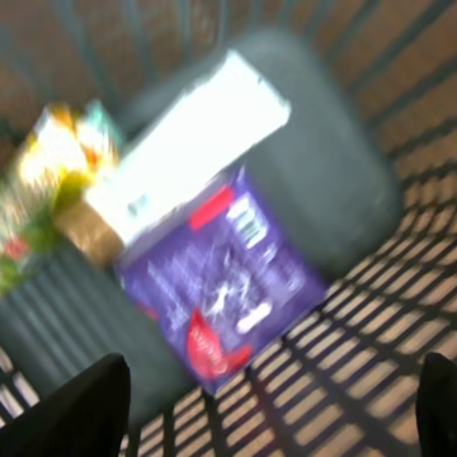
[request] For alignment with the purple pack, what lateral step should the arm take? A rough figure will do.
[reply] Left 35 millimetres.
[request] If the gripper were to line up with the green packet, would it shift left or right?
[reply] Left.
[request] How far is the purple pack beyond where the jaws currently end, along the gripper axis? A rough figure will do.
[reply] 202 millimetres.
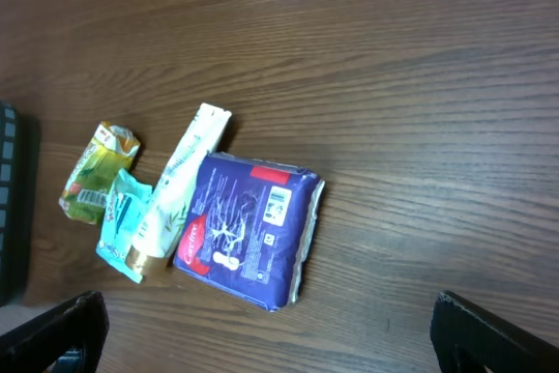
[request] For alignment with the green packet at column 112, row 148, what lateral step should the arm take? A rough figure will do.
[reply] Left 200 millimetres.
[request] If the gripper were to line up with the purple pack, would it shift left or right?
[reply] Left.
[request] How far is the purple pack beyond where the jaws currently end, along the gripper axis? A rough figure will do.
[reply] 193 millimetres.
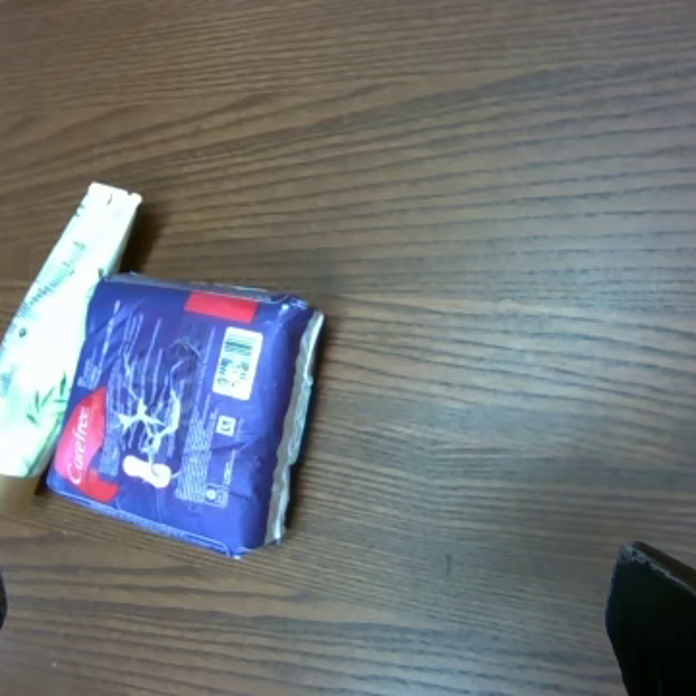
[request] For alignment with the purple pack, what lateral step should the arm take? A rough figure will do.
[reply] Left 62 millimetres.
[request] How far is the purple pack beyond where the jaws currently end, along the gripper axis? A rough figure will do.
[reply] 185 millimetres.
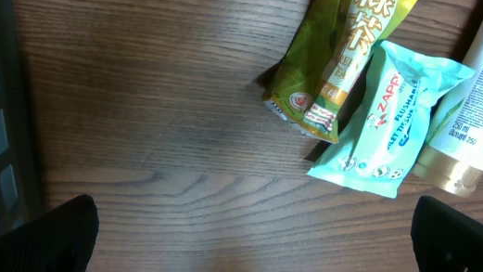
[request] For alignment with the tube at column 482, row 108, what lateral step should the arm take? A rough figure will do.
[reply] Right 167 millimetres.
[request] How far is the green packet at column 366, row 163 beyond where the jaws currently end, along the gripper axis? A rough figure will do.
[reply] 114 millimetres.
